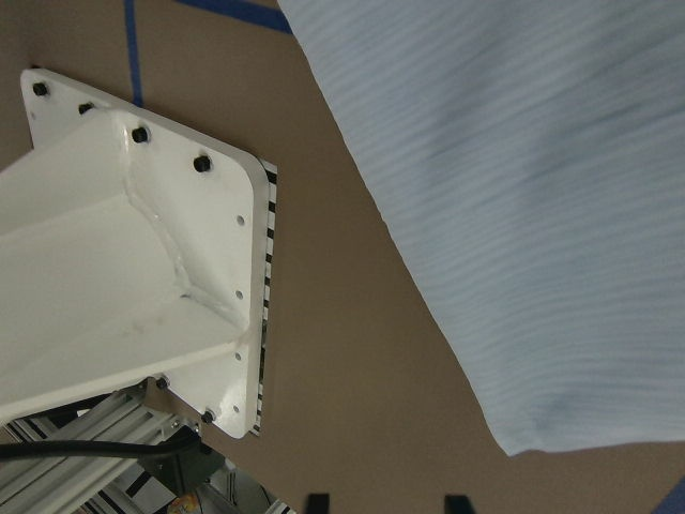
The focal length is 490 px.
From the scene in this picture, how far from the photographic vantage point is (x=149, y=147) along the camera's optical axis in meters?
0.366

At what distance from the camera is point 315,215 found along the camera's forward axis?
30.6cm

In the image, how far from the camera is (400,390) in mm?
330

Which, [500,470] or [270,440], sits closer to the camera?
[500,470]

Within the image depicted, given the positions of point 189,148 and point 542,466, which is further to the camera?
point 189,148

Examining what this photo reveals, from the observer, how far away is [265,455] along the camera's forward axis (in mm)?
464

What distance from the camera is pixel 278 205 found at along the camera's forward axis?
0.325 meters

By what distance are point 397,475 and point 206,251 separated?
22.2 cm

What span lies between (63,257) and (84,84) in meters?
0.141

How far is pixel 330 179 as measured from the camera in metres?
0.288

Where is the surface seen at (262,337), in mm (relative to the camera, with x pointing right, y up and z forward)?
(-66, -66, 400)

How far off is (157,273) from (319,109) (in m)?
0.211

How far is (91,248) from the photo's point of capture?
380mm

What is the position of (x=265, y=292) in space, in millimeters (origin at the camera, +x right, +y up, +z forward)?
(-59, -28, 373)

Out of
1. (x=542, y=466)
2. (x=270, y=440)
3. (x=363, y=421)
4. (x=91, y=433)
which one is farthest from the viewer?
(x=91, y=433)

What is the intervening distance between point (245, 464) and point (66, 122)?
0.354 meters

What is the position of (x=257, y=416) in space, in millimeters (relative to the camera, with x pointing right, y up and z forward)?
(-79, -146, 450)

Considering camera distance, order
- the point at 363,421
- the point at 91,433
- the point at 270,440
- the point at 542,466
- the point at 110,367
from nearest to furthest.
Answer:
the point at 542,466 → the point at 110,367 → the point at 363,421 → the point at 270,440 → the point at 91,433

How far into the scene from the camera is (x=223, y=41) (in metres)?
0.297

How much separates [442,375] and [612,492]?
0.108m

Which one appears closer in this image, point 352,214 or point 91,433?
point 352,214

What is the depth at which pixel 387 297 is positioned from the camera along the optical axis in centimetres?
29.9

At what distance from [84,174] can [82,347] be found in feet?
0.424
